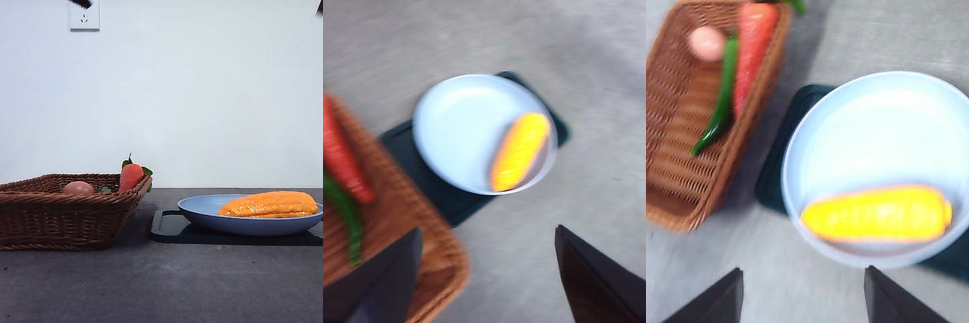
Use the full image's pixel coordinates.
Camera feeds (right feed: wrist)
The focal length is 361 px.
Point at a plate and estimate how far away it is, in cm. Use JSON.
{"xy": [893, 129], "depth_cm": 37.9}
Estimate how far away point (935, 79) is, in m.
0.35
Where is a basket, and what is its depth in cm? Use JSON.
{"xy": [660, 129], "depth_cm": 50.4}
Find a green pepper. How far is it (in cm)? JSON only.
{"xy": [720, 108], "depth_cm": 44.4}
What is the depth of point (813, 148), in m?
0.40
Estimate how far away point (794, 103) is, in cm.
44.3
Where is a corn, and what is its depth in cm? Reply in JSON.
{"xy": [877, 214], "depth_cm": 31.6}
